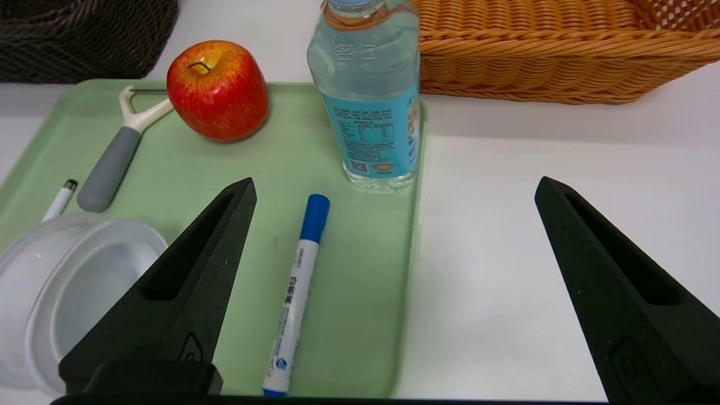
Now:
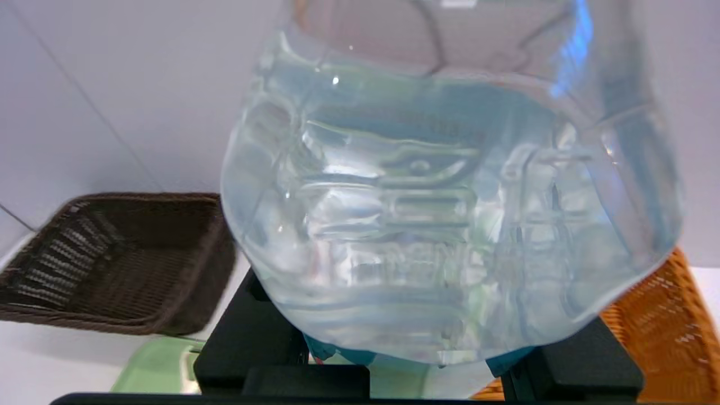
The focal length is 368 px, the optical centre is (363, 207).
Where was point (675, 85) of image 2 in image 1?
out of view
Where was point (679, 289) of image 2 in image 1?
out of view
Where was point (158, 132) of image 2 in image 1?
out of view
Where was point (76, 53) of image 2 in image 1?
out of view
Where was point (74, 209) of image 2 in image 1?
out of view
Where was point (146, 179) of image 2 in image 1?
out of view
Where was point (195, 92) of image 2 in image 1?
out of view
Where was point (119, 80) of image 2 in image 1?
out of view
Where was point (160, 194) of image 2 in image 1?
out of view
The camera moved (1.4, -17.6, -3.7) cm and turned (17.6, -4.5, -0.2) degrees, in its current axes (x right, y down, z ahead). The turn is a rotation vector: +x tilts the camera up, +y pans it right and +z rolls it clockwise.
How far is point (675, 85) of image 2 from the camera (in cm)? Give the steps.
Same point in image 1: out of view, so can't triangulate
Estimated depth ≈ 29.4 cm
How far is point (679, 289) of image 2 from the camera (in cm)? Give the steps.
Same point in image 1: out of view, so can't triangulate
Estimated depth ≈ 31.7 cm
